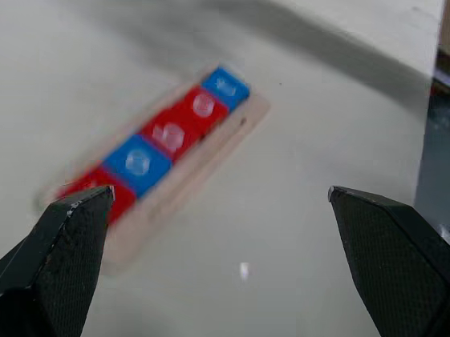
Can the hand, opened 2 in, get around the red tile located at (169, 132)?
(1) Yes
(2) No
(1) Yes
